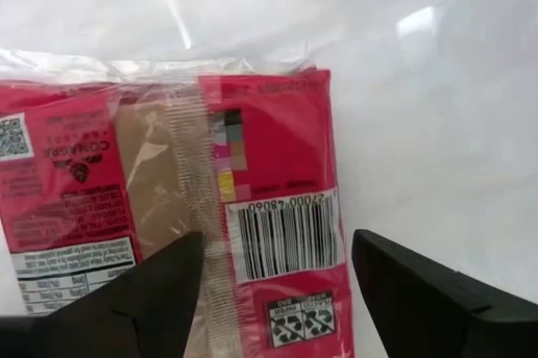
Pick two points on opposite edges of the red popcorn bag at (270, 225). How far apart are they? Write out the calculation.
True size: about 4.0 cm
Edge pixels: (205, 232), (339, 219)
Size in the image = sqrt((339 - 205)^2 + (232 - 219)^2) = 135 px
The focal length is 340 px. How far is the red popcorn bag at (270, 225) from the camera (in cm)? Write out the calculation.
Depth = focal length * true size / size in the image = 340 * 4.0 / 135 = 10.1 cm
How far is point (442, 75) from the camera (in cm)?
11.4
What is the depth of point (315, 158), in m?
0.10
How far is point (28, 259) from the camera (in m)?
0.09
